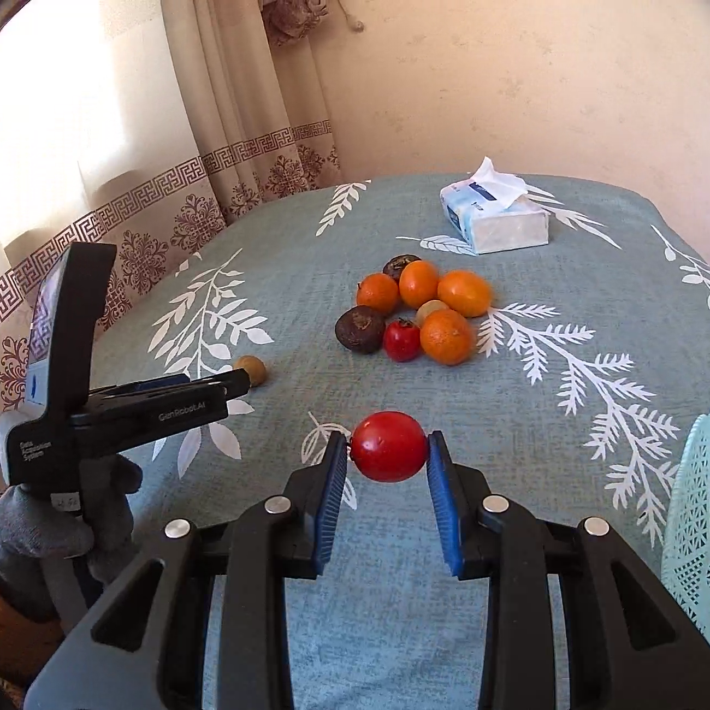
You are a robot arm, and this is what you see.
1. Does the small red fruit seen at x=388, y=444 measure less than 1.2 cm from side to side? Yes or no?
no
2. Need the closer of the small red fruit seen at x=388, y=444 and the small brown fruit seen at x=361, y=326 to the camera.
the small red fruit
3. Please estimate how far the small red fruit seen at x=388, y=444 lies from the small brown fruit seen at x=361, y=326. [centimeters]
15.6 cm
